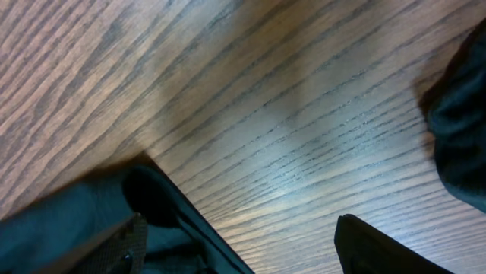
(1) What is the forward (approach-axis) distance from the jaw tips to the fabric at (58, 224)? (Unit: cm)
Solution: 4.7 cm
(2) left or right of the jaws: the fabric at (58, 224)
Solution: left
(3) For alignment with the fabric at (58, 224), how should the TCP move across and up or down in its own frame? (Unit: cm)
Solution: left by 11.8 cm; down by 4.6 cm
